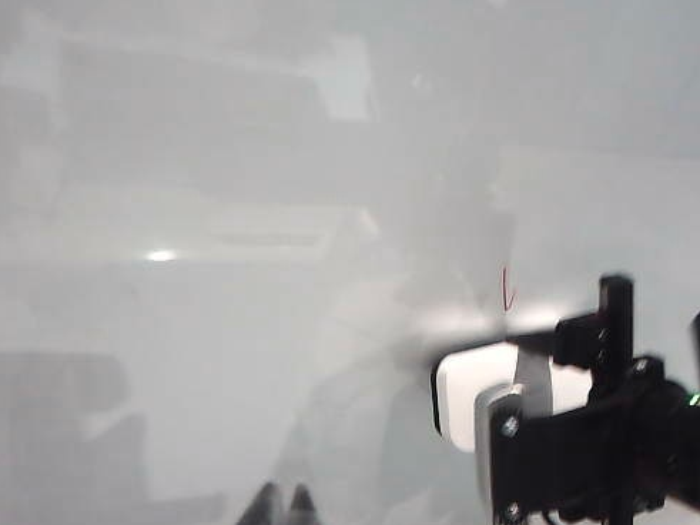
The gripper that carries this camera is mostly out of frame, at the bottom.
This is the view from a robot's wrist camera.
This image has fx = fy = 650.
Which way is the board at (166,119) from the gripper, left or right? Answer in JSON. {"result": "left"}
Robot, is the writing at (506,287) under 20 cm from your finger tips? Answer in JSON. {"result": false}
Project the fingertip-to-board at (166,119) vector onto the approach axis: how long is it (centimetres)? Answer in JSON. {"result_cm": 22.0}
